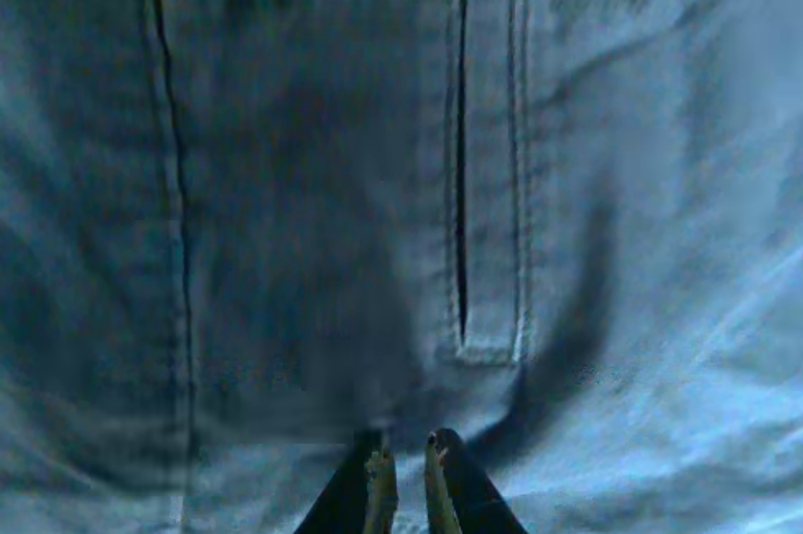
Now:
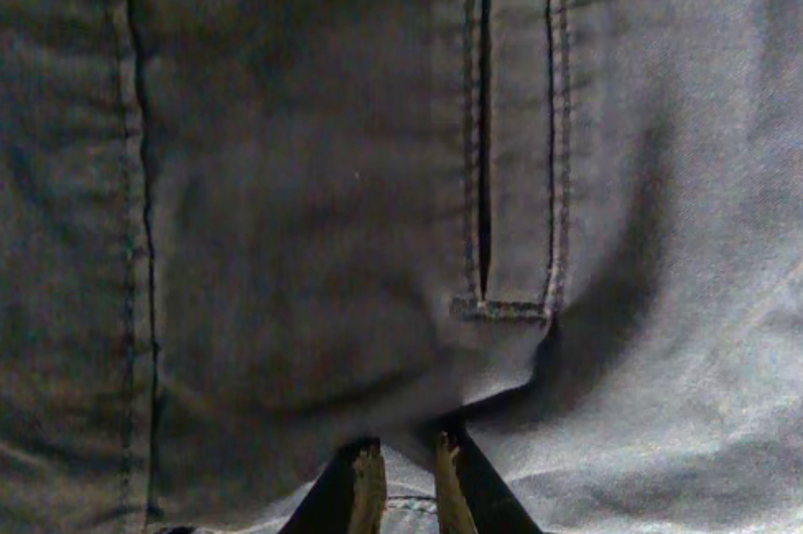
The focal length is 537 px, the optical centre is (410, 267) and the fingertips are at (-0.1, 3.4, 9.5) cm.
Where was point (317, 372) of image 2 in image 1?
[324, 410]
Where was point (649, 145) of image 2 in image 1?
[596, 221]
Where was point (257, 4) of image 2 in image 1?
[277, 109]
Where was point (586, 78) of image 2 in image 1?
[543, 166]
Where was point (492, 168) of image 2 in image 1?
[468, 239]
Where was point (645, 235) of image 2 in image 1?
[596, 293]
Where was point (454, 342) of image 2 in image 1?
[439, 383]
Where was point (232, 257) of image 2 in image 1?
[254, 316]
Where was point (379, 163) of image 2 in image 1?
[374, 235]
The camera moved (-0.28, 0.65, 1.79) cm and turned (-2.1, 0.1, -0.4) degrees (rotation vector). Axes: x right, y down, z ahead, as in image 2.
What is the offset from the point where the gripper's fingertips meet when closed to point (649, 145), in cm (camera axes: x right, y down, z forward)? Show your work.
Same point in image 1: (596, 221)
Lens distortion: small
Without the rotation = (596, 221) rotated by (2.1, -0.1, 0.4) degrees = (596, 202)
Parallax in y = 202 − 145 = 57 px
Pixels from centre = 202 − 267 = -65 px
Depth = (focal length × move down − pixels from centre × move ahead) / parallax = (537 × 0.65 − (-65) × 1.79) / 57 = (349.05 − (-116.35)) / 57 = 465.4 / 57 = 8.2 cm
Right of the camera = (x − centre x) × depth / focal length = (649 − 410) × 8.2 / 537 = 3.6 cm
Down from the camera = (y − centre y) × depth / focal length = (145 − 267) × 8.2 / 537 = -1.9 cm
Offset = (right, down, depth) − fingertips = (3.6, -1.9, 8.2) − (-0.1, 3.4, 9.5) = (3.7, -5.3, -1.3) cm
Between the fingers? no
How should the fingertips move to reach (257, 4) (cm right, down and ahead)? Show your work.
Same point in image 1: (277, 109)
Lens distortion: small
Without the rotation = (277, 109) rotated by (2.1, -0.1, 0.4) degrees = (276, 86)
Parallax in y = 86 − 4 = 82 px
Pixels from centre = 86 − 267 = -181 px
Depth = (focal length × move down − pixels from centre × move ahead) / parallax = (537 × 0.65 − (-181) × 1.79) / 82 = (349.05 − (-323.99)) / 82 = 673.04 / 82 = 8.2 cm
Right of the camera = (x − centre x) × depth / focal length = (257 − 410) × 8.2 / 537 = -2.3 cm
Down from the camera = (y − centre y) × depth / focal length = (4 − 267) × 8.2 / 537 = -4.0 cm
Offset = (right, down, depth) − fingertips = (-2.3, -4.0, 8.2) − (-0.1, 3.4, 9.5) = (-2.2, -7.4, -1.3) cm
Between the fingers? no
